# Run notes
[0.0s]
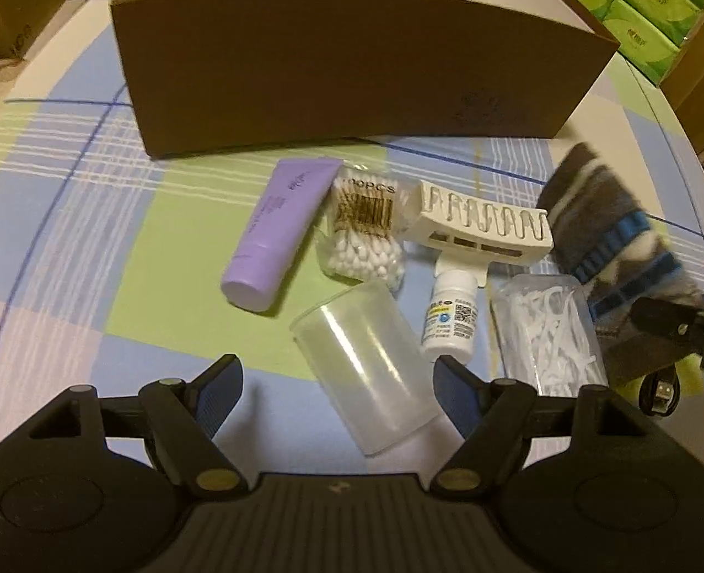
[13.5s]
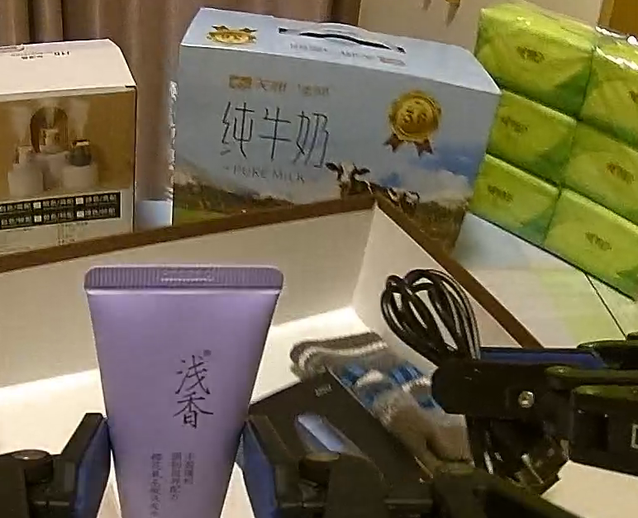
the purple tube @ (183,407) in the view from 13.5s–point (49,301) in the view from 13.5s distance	284 mm
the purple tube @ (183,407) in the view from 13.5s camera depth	136 mm
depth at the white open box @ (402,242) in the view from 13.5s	476 mm
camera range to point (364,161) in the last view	535 mm
